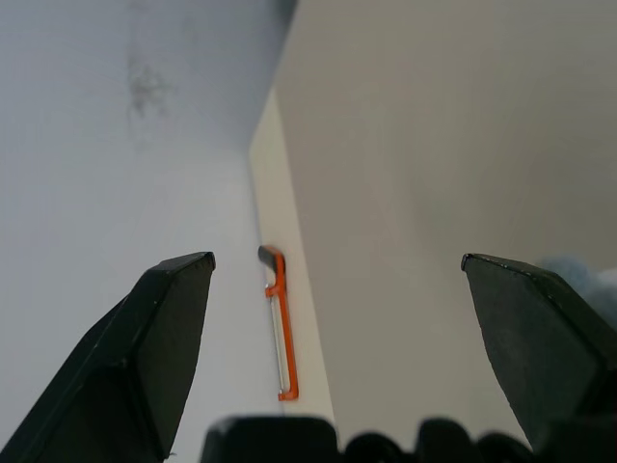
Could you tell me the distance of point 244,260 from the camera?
0.739 meters

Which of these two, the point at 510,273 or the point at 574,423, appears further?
the point at 510,273

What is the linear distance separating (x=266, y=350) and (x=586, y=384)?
0.651 m

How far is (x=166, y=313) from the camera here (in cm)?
6.9

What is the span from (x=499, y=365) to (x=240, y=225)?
0.707 metres

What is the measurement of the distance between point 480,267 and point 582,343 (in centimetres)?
3.5

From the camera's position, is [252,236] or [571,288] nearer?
[571,288]

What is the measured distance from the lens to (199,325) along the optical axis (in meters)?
0.091

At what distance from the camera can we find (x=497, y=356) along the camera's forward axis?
87 mm

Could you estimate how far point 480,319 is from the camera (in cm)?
9.6

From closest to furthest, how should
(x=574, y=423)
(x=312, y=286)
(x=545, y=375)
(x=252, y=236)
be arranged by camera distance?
(x=574, y=423), (x=545, y=375), (x=312, y=286), (x=252, y=236)

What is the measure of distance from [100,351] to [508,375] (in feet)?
0.267

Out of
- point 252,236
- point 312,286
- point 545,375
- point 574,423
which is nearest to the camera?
point 574,423

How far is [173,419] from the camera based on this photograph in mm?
72

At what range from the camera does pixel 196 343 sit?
0.087 m

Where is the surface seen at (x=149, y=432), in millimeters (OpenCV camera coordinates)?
(-28, 35, 66)

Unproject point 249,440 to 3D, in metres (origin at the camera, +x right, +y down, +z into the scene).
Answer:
(-0.007, 0.026, 0.047)

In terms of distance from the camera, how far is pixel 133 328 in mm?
63

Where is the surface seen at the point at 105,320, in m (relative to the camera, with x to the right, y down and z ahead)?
(-0.035, 0.015, 0.065)

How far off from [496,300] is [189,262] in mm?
71

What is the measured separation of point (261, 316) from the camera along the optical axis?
0.699 m

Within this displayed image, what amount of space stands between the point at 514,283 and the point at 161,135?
2.696 feet

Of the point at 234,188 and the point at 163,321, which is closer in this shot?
the point at 163,321
